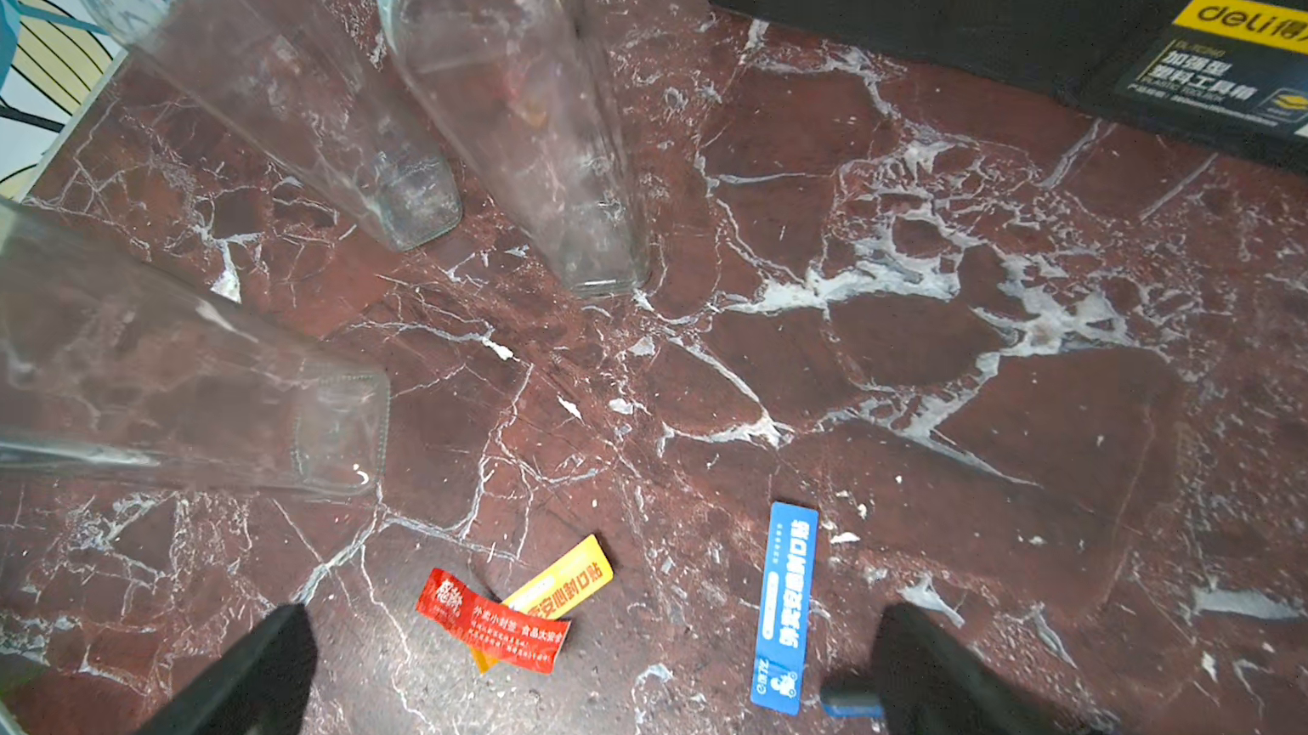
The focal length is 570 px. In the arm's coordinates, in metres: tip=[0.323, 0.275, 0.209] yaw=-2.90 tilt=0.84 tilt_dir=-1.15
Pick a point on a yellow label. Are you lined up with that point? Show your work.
Yellow label: at (583, 571)
Going straight down, the gripper lands at: (668, 572)
Error right in the image: about -0.041 m
Error up in the image: about 0.000 m
Image right, in the arm's axes = (cos(yaw), sin(yaw)) = (cos(-2.90), sin(-2.90)) = (-0.971, -0.239)
Image up, in the arm's axes = (-sin(yaw), cos(yaw)) = (0.239, -0.971)
Move = error right * image right + error up * image up = -0.041 * (-0.971, -0.239) + 0.000 * (0.239, -0.971) = (0.040, 0.010) m
New position = tip + move = (0.323, 0.275) + (0.040, 0.010) = (0.363, 0.285) m
Distance to move = sqrt(0.040^2 + 0.010^2) = 0.041 m
Lined up (within 0.02 m)? 0.041 >= 0.02, so no
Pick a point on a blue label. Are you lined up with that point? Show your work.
Blue label: at (793, 528)
Going straight down, the gripper lands at: (668, 572)
Error right in the image: about 0.058 m
Error up in the image: about 0.019 m
Image right, in the arm's axes = (cos(yaw), sin(yaw)) = (cos(-2.90), sin(-2.90)) = (-0.971, -0.239)
Image up, in the arm's axes = (-sin(yaw), cos(yaw)) = (0.239, -0.971)
Move = error right * image right + error up * image up = 0.058 * (-0.971, -0.239) + 0.019 * (0.239, -0.971) = (-0.052, -0.032) m
New position = tip + move = (0.323, 0.275) + (-0.052, -0.032) = (0.271, 0.243) m
Distance to move = sqrt((-0.052)^2 + (-0.032)^2) = 0.061 m
Lined up (within 0.02 m)? 0.061 >= 0.02, so no
